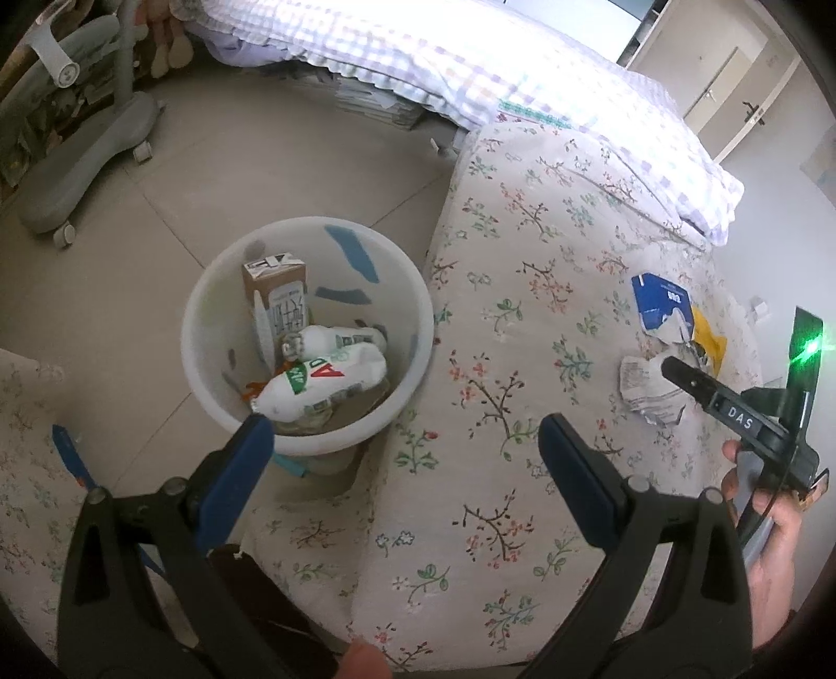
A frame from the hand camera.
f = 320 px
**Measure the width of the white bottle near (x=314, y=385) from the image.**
Around 0.042 m

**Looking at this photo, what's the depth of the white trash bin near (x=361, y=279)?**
Around 0.300 m

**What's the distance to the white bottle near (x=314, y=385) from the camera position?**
Around 0.239 m

